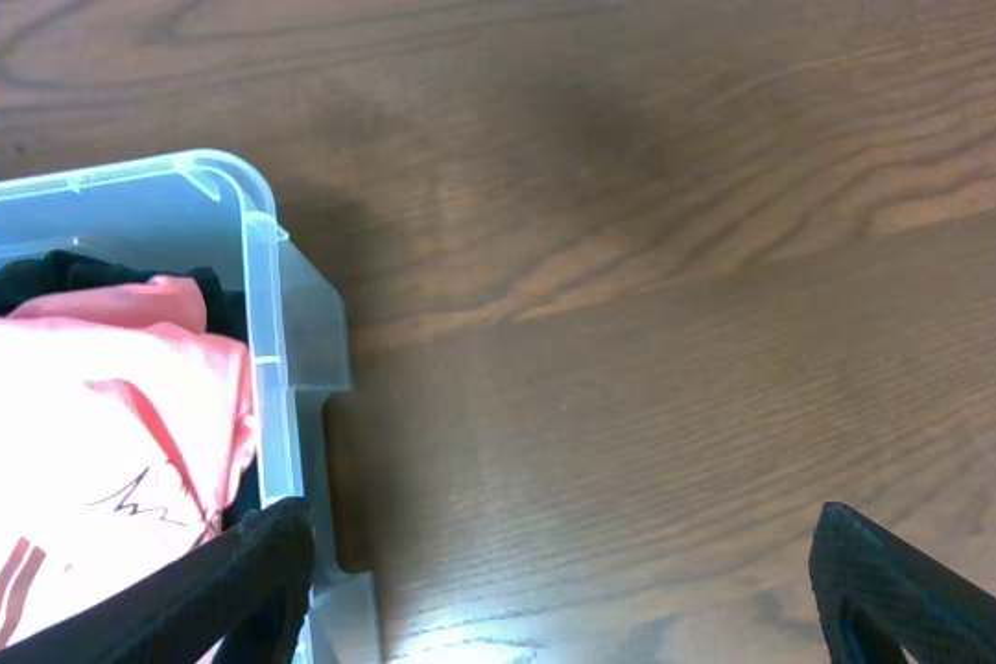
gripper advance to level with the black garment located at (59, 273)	17.1cm
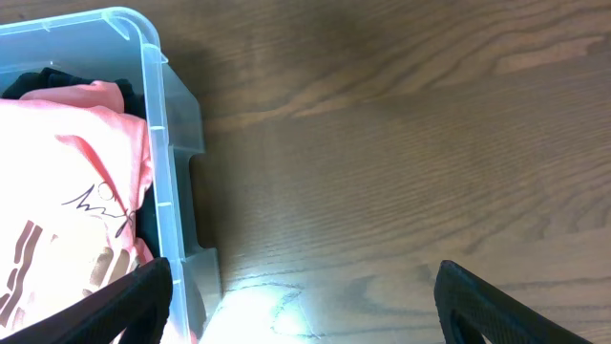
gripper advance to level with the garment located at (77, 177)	9.3cm
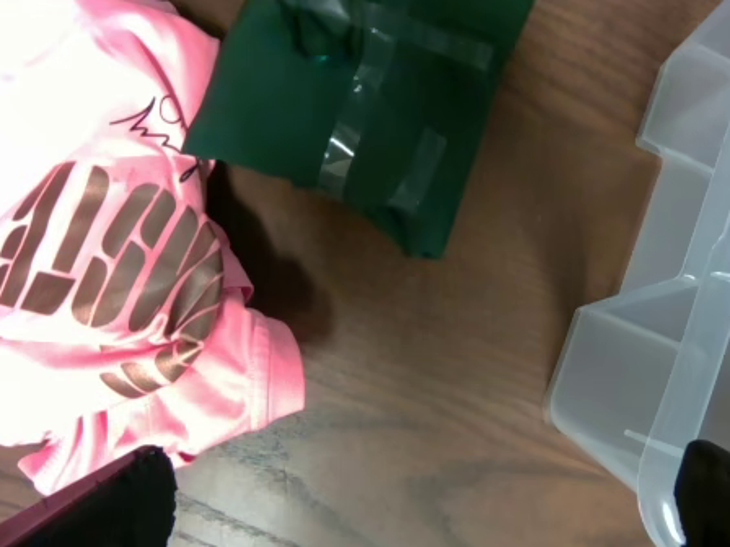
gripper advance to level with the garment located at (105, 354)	10.8cm
